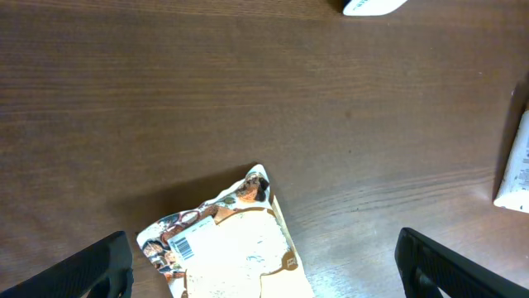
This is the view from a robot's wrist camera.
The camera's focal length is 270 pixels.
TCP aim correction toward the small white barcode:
left 8.4 cm; down 13.4 cm
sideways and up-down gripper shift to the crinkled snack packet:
left 5.0 cm; down 15.1 cm
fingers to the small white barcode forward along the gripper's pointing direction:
13.0 cm
